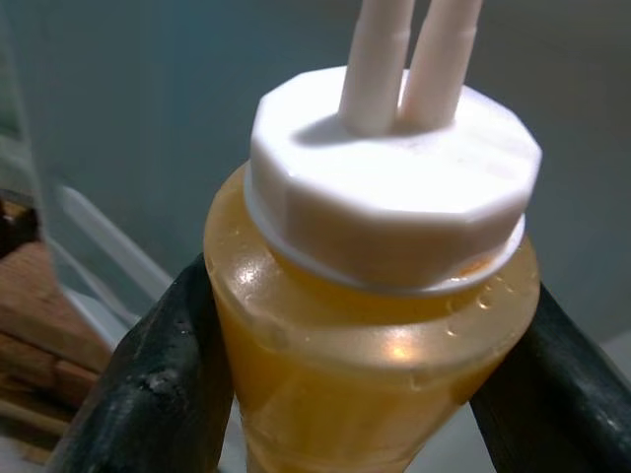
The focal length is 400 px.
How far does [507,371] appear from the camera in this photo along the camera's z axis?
0.064 meters

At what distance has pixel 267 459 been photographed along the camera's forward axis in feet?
0.271

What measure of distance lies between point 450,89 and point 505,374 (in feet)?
0.152

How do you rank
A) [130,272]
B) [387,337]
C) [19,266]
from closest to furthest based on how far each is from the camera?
[387,337] → [130,272] → [19,266]

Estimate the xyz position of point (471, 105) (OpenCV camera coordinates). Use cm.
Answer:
(2.6, -2.0, 6.5)

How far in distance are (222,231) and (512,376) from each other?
5.3 centimetres

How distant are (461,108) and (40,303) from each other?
49.4 centimetres

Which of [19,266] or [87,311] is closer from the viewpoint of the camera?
[87,311]

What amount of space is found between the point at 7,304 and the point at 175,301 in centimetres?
47.0

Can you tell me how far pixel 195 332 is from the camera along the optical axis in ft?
0.204

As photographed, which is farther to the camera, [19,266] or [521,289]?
[19,266]

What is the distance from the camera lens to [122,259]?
261mm

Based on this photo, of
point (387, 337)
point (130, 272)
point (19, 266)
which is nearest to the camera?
point (387, 337)

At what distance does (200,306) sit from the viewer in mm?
65

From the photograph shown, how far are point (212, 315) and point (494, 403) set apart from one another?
1.99 inches

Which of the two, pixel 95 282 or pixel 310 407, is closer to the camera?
pixel 310 407

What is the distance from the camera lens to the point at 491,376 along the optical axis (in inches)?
2.62

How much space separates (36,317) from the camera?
41.5cm

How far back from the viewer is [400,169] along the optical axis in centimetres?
5.5

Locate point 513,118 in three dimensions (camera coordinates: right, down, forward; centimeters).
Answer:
(3.2, -1.8, 6.3)

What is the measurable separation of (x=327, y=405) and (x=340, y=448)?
16 millimetres

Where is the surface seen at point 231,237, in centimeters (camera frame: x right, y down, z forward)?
(-1.3, 0.1, 6.3)

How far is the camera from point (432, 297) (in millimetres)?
57
